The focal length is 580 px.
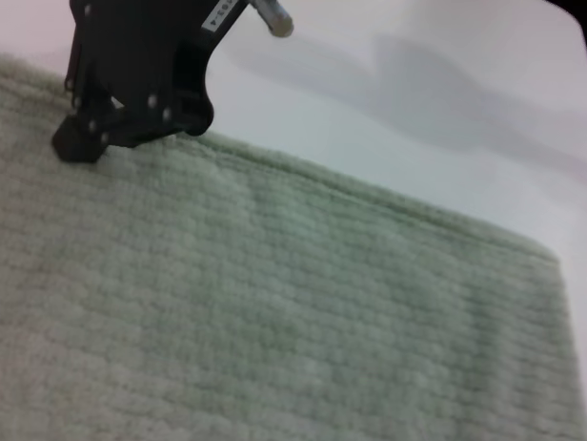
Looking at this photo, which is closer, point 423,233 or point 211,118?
point 211,118

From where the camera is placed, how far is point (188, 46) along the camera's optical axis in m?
0.248

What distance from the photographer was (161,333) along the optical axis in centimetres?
25.1

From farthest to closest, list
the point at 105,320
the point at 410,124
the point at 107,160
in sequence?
the point at 410,124
the point at 107,160
the point at 105,320

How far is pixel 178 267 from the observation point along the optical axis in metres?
0.274

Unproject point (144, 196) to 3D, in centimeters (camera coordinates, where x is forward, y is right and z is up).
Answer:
(29.4, -7.5, 1.2)

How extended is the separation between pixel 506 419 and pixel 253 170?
182 mm

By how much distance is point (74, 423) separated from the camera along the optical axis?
219 mm

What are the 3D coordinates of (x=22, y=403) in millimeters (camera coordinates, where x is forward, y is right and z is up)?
(218, -101, -68)

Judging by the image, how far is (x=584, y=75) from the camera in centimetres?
55.9

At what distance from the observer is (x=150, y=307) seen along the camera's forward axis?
257mm

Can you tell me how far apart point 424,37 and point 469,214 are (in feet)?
0.655

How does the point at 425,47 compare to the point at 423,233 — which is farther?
the point at 425,47

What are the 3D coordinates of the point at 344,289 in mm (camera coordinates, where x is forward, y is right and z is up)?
(296, 26, -35)

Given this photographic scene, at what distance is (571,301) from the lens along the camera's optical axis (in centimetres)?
35.5

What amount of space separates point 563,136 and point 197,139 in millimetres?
310

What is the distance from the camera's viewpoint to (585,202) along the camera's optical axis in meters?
0.426

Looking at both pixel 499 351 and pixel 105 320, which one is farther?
pixel 499 351

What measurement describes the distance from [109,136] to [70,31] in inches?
5.11

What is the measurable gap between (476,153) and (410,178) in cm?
7.3

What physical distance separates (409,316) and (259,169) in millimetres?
115

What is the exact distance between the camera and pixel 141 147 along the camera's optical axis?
1.028 ft

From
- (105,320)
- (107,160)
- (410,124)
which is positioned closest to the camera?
(105,320)
